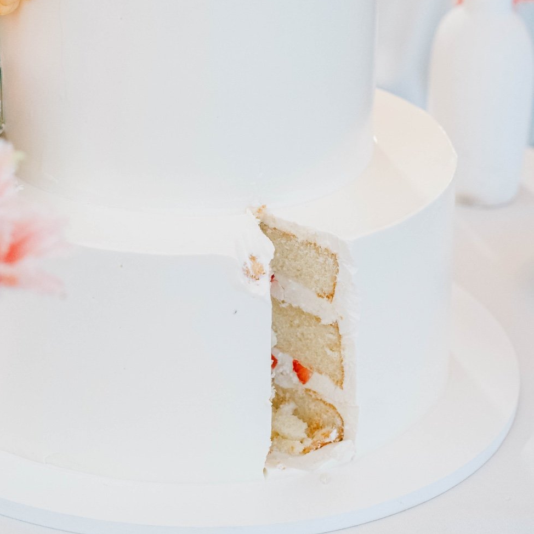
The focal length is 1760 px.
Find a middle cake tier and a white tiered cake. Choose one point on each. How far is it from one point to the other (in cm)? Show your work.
Middle cake tier: pixel (199, 61), depth ≈ 84.9 cm
White tiered cake: pixel (210, 78), depth ≈ 85.3 cm
Difference across the image ≈ 1.0 cm
Depth difference = 85.3 - 84.9 = 0.4 cm
Total distance = √(difference across the image² + depth difference²) = √(1.0² + 0.4²) = 1.1 cm
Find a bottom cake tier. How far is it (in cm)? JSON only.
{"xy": [220, 329], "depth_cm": 85.5}
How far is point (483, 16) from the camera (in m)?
1.183
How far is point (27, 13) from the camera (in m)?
0.877
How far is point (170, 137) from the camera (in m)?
0.859
